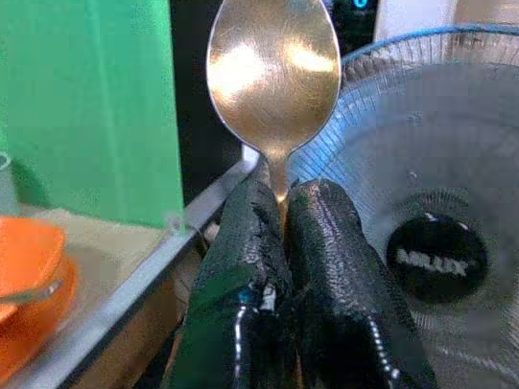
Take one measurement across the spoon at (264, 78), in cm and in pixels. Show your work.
Physical size: about 4.2 cm
Endpoints: (207, 52), (332, 110)
Apparent size = sqrt((332 - 207)^2 + (110 - 52)^2) = 138 px
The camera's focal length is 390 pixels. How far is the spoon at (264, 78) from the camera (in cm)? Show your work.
Distance = focal length * physical size / apparent size = 390 * 4.2 / 138 = 11.9 cm
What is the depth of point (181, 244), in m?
0.43
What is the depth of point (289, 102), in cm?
11.6
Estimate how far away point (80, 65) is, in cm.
37.7
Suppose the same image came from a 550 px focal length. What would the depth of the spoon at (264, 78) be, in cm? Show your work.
Distance = focal length * physical size / apparent size = 550 * 4.2 / 138 = 16.7 cm
